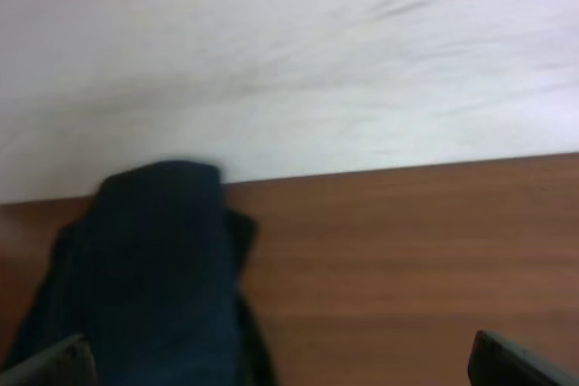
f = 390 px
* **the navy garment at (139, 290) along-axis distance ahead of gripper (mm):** 193
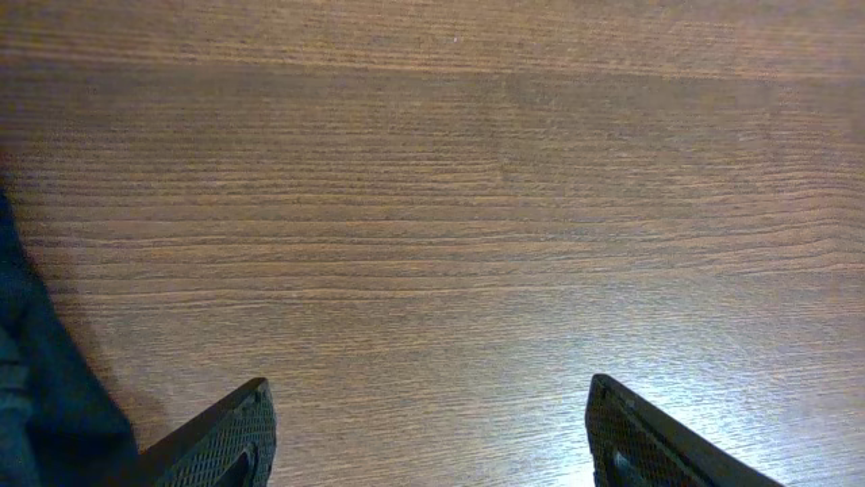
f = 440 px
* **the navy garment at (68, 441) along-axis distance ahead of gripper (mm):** 48
